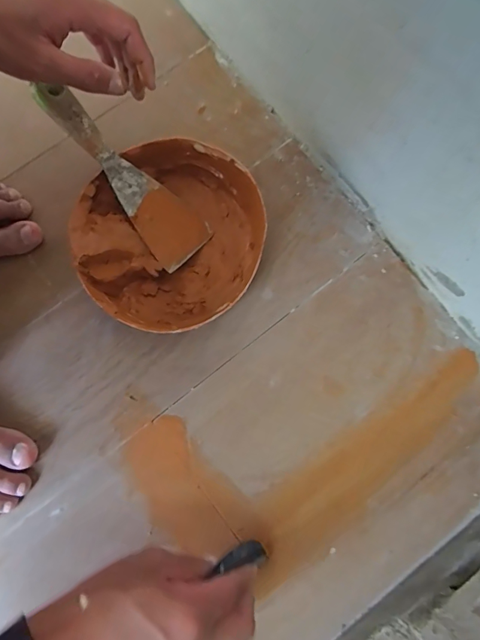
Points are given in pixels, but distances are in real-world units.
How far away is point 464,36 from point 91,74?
0.25 metres

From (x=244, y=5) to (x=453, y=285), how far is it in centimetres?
32.3

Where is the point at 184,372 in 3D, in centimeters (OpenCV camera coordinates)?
(-5.5, 5.2, 38.9)

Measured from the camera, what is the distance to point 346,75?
31.6cm

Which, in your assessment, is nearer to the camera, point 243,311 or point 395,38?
point 395,38

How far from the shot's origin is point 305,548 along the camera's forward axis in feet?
1.20

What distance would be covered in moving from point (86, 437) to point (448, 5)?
42.3 cm

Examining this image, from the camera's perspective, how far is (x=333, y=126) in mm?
375

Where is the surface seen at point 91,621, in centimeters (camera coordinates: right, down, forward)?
(-9.4, 19.1, 24.8)

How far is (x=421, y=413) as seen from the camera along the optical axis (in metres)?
0.39

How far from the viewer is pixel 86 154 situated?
430mm

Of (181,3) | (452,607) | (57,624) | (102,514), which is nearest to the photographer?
(57,624)

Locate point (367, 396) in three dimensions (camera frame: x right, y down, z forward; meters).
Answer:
(0.127, 0.077, 0.392)

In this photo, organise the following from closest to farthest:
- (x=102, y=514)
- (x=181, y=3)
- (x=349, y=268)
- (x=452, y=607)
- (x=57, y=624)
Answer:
(x=57, y=624)
(x=452, y=607)
(x=102, y=514)
(x=349, y=268)
(x=181, y=3)

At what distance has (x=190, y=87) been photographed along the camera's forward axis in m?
0.45

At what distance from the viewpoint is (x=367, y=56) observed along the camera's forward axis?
289 millimetres

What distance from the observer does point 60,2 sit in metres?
0.27

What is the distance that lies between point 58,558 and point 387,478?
1.016ft

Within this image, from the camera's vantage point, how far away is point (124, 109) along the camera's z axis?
43.6 centimetres

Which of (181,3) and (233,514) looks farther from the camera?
(181,3)

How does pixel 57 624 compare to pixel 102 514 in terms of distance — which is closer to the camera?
pixel 57 624

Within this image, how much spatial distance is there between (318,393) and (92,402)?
22.2cm

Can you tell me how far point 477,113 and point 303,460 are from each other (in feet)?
1.01
